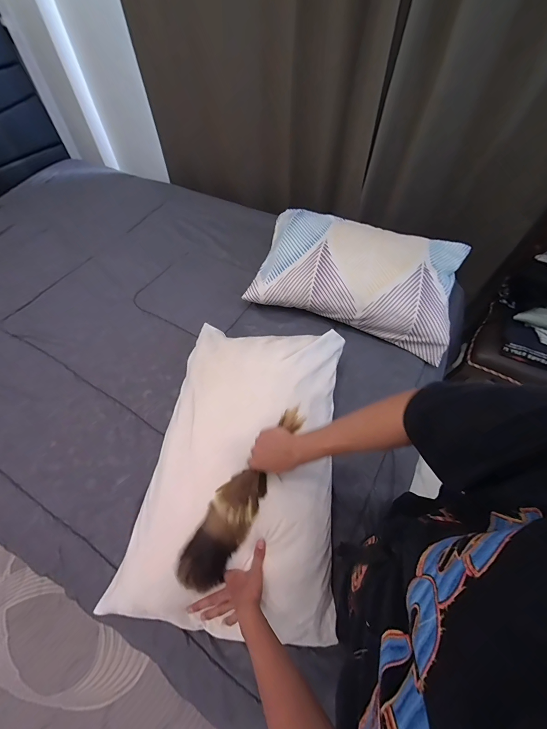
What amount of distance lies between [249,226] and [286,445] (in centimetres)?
97.5

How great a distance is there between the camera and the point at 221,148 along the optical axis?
1.370 metres

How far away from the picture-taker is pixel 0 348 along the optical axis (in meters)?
0.932

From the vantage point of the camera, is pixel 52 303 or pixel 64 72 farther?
pixel 64 72

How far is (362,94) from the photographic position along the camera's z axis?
95.1 cm

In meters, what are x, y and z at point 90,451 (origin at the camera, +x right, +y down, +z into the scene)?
(-0.467, 0.220, 0.795)

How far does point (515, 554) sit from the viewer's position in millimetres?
349

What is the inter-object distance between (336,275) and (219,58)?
0.926 meters

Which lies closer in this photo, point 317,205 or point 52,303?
point 52,303

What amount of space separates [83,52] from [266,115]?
2.496 ft

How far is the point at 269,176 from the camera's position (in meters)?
1.374

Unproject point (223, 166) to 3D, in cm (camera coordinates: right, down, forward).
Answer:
(-22.9, -90.7, 143.1)

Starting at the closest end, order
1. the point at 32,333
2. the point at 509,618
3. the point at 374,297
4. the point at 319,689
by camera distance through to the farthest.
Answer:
the point at 509,618 < the point at 319,689 < the point at 374,297 < the point at 32,333

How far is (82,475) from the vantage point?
2.500 ft

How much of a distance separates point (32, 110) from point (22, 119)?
0.197ft

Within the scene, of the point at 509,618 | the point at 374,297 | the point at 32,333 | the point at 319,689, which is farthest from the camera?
the point at 32,333

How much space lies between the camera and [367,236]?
94.8cm

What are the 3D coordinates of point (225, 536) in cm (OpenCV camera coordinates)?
(-8.6, 31.1, 56.4)

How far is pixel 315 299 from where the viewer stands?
92.4cm

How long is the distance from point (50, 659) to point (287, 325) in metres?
1.105

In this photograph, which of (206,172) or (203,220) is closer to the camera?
(203,220)

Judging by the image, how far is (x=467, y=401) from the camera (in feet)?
1.161

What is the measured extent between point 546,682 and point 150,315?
1.081 meters
